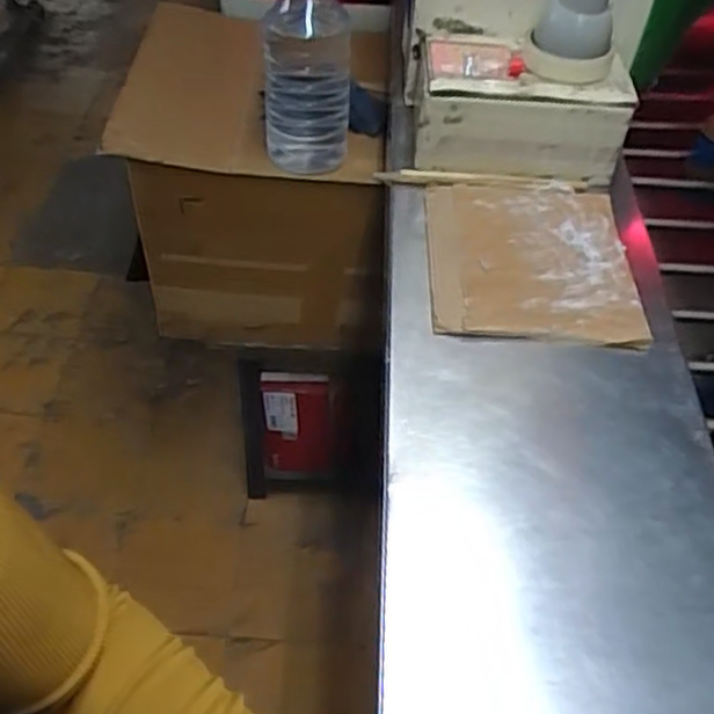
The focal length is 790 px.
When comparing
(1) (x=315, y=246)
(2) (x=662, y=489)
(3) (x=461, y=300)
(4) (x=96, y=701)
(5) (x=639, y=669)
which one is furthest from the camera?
(1) (x=315, y=246)

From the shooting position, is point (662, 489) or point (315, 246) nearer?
point (662, 489)

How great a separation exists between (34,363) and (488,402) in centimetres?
135.5

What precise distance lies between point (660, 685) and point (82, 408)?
136.1cm

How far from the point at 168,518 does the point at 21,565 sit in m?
1.133

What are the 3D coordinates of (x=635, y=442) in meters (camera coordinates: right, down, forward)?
(0.199, 0.061, 0.566)

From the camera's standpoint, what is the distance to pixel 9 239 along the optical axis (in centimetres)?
198.0

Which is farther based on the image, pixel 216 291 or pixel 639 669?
pixel 216 291

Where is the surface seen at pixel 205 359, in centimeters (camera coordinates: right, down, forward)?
(-31.3, 0.6, 164.2)

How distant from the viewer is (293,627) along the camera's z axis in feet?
4.165

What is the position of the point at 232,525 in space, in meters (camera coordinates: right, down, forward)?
(-0.221, 0.299, 1.400)

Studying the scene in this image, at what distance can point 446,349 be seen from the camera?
62.8cm

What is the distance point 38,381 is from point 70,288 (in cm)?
24.1

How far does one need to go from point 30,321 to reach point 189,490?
1.928ft

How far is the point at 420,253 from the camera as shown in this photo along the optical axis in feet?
2.336

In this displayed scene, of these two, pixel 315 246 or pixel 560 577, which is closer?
pixel 560 577

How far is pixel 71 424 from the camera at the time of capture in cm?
156.9

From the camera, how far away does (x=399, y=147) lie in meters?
0.893

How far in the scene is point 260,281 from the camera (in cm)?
104.2

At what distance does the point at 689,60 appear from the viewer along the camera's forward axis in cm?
104.1

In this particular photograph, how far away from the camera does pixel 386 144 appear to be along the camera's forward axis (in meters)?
0.915

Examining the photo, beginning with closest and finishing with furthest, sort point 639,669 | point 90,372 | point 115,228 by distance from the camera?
point 639,669, point 90,372, point 115,228

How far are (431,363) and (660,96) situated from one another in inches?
23.05
